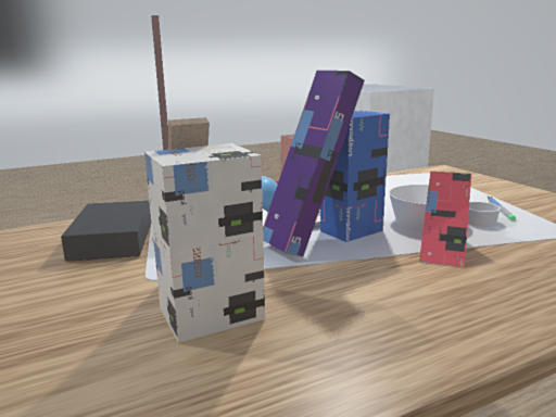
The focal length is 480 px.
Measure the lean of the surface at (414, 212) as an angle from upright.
~17°
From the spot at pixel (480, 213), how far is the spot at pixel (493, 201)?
~136 millimetres
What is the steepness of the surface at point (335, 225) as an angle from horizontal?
~90°
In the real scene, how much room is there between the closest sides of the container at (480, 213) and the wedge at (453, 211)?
~71 millimetres
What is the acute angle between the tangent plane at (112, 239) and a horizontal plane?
~90°
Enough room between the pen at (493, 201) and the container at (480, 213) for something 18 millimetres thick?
Yes
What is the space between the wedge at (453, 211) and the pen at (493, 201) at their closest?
~137 millimetres
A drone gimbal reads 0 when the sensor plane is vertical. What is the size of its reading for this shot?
~18°
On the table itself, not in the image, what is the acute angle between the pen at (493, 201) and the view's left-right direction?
~85°
